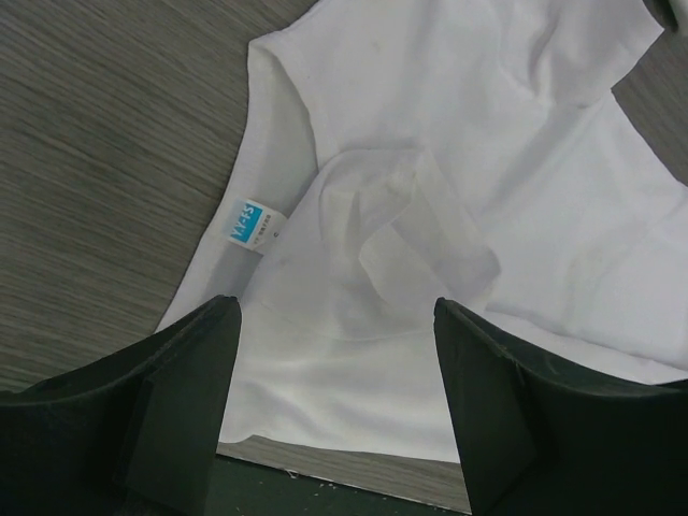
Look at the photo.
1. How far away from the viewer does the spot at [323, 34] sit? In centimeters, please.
22.8 centimeters, roughly.
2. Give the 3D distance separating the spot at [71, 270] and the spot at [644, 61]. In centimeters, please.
About 43.2 centimeters apart.
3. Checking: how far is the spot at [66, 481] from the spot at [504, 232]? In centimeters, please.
Around 29.4 centimeters, point to point.
